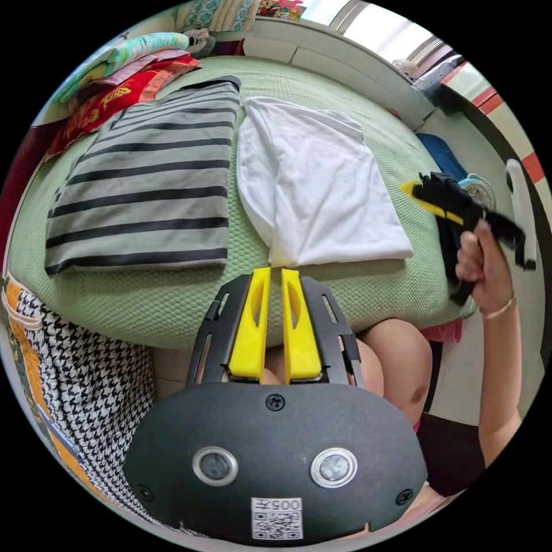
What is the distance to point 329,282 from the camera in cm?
23.7

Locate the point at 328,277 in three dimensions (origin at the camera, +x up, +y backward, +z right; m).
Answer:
(0.003, -0.237, 0.076)

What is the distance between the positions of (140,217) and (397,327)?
42.9 cm

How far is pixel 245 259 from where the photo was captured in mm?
206

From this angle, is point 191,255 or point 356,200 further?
point 356,200

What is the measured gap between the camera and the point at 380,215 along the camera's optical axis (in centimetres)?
26.8

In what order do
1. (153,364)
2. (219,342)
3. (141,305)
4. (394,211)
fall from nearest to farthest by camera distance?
(219,342), (141,305), (394,211), (153,364)

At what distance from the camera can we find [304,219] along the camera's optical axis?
8.36 inches

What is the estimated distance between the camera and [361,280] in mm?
250

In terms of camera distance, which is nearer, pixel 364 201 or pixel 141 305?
pixel 141 305

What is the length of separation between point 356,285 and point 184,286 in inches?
10.02

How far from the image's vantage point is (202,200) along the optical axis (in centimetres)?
17.1

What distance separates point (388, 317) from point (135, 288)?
1.385ft

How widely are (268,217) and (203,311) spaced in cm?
14.8

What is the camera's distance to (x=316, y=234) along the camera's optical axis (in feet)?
0.715

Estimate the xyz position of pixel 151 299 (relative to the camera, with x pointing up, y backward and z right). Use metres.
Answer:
(-0.025, -0.168, -0.162)

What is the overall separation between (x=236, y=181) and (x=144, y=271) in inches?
7.11

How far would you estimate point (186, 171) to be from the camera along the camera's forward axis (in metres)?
0.158

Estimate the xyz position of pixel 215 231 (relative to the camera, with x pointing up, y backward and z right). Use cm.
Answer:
(5.8, -18.1, -7.5)

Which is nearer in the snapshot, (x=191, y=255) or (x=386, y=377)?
(x=191, y=255)

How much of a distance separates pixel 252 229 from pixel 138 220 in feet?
0.498

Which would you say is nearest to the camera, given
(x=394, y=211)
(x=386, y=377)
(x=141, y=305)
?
(x=141, y=305)

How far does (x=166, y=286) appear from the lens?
17.4cm
